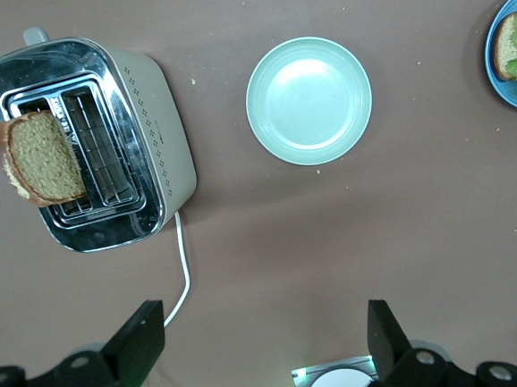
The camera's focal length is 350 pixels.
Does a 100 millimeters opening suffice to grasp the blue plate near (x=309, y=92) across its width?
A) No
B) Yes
A) No
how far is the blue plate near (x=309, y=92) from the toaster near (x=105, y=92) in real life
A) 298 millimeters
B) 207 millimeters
A) 298 millimeters
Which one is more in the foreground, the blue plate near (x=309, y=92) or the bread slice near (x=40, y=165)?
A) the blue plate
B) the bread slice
B) the bread slice
